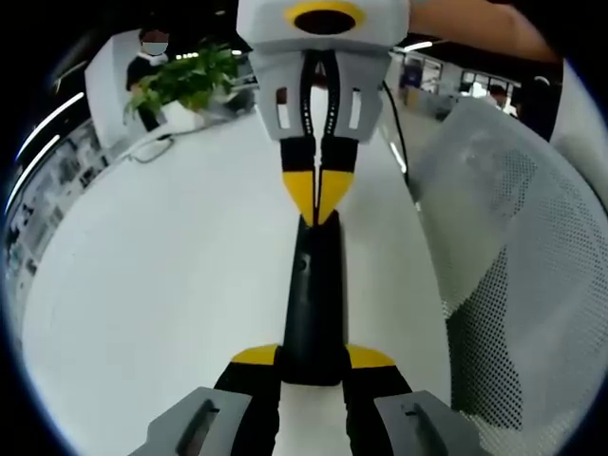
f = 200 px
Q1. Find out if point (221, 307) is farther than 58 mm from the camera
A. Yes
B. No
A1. A

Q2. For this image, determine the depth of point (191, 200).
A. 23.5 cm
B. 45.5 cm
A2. A

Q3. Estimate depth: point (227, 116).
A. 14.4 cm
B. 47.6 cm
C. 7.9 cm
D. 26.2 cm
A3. B

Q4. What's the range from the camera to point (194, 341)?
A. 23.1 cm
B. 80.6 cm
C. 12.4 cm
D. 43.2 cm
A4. C

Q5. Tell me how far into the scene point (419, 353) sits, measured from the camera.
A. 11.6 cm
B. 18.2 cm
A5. A

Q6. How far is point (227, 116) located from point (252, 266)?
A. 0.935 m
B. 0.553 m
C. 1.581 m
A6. B

